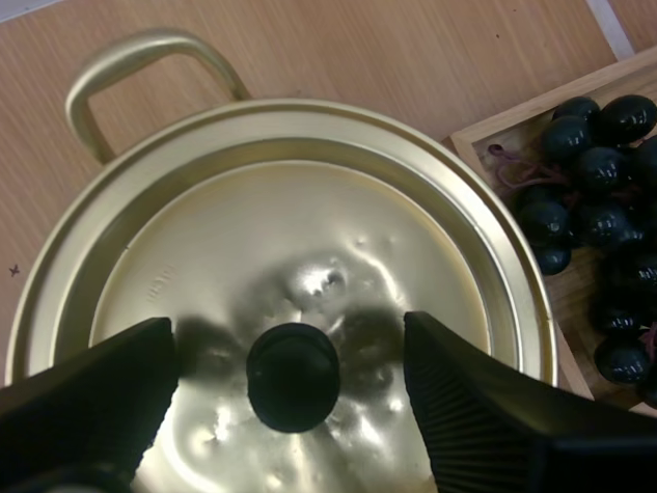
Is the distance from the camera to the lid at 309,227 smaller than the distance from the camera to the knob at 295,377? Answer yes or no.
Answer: no
